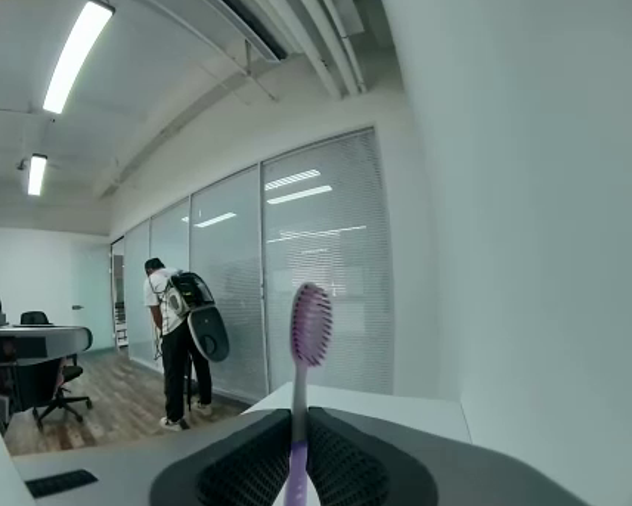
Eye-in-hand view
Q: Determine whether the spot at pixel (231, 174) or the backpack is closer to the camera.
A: The backpack.
